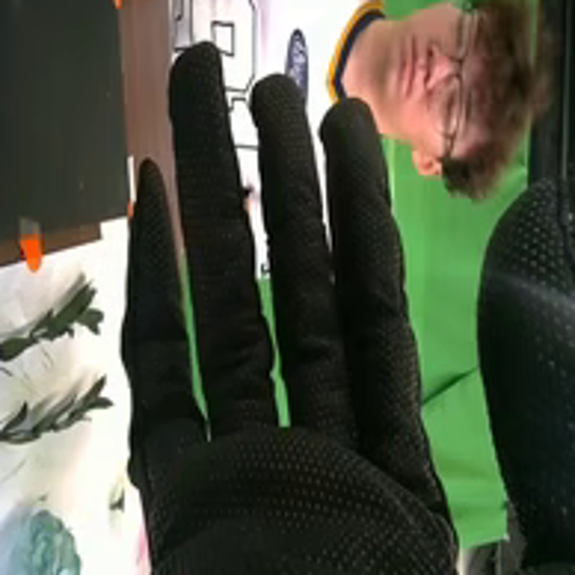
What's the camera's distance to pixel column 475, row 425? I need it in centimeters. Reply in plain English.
The estimated depth of pixel column 475, row 425 from the camera is 131.5 cm.
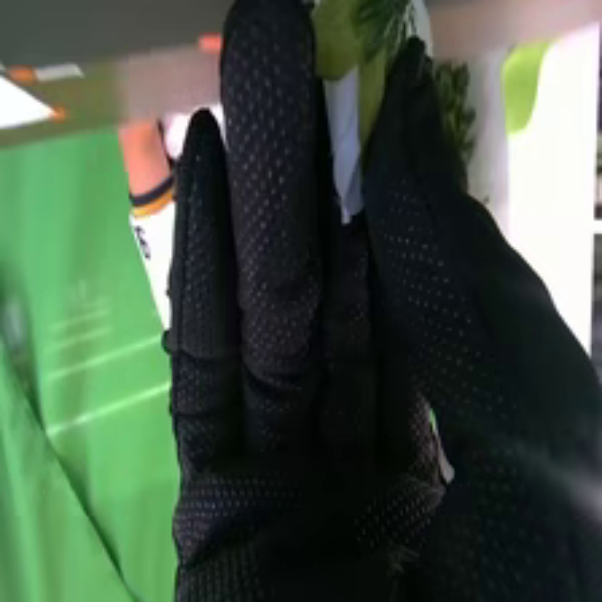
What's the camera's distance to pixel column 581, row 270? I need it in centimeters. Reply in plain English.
The estimated depth of pixel column 581, row 270 from the camera is 280.8 cm.
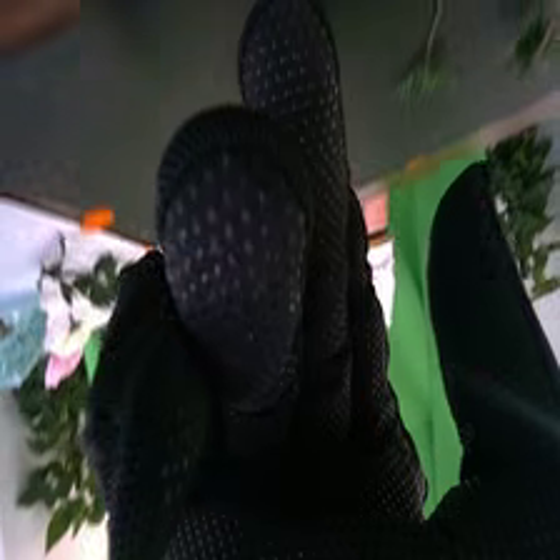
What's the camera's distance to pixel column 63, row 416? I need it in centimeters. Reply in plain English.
The estimated depth of pixel column 63, row 416 from the camera is 249.5 cm.
